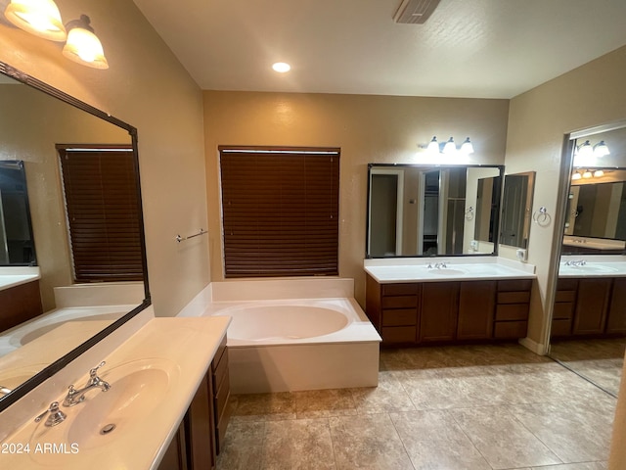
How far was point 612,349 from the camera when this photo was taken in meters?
2.48

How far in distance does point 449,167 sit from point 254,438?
10.2ft

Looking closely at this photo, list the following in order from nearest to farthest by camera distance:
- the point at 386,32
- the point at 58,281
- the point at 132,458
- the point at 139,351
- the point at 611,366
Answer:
the point at 132,458 < the point at 58,281 < the point at 139,351 < the point at 386,32 < the point at 611,366

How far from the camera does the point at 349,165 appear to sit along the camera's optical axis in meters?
2.81

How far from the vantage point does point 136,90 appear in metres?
1.51

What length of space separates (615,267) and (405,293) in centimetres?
182

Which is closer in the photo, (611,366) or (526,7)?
(526,7)

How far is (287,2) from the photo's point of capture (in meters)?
1.49

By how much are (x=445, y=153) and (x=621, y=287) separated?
1977 millimetres

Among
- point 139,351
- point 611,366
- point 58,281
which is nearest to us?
point 58,281

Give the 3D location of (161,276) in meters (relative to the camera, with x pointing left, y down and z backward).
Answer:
(1.03, 0.28, -1.75)

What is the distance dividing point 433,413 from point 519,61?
2857 millimetres

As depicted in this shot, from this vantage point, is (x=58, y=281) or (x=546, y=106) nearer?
(x=58, y=281)

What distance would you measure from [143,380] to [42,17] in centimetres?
141

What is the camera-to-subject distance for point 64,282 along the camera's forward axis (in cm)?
106

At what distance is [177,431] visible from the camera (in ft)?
3.16

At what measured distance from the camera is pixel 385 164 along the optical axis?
9.31ft

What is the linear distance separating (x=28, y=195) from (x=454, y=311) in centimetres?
313

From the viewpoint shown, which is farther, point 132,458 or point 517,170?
point 517,170

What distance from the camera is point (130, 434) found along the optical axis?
811 mm

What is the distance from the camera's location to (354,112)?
275 centimetres

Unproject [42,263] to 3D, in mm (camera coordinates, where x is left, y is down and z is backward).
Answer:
(1013, 108, -962)

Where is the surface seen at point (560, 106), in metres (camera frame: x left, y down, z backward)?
(-2.26, -1.17, -2.34)
